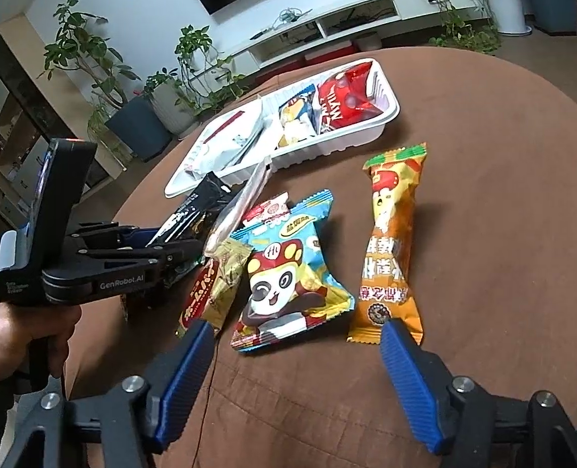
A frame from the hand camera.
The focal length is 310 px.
Find the distance between the point at (x=260, y=400) and the camera. Use mm. Roughly is fine.
Answer:
150 mm.
As seen in the photo, which lies farther from the camera: the point at (x=233, y=128) or the point at (x=529, y=54)?
Answer:
The point at (x=529, y=54).
Estimate depth: the point at (x=436, y=152). Use mm. Roughly is fine.
Answer:
218 mm.
Determine the distance from the point at (x=262, y=380) to the point at (x=436, y=152). Use mm. Roughly is fine.
Answer:
206 mm.
Give me the depth of the point at (x=494, y=229). Use mm. Roughly is fine.
Answer:
151 mm.
Estimate the distance from the camera to the point at (x=431, y=259). Use mm. Roughly is fine.
Answer:
161 mm.
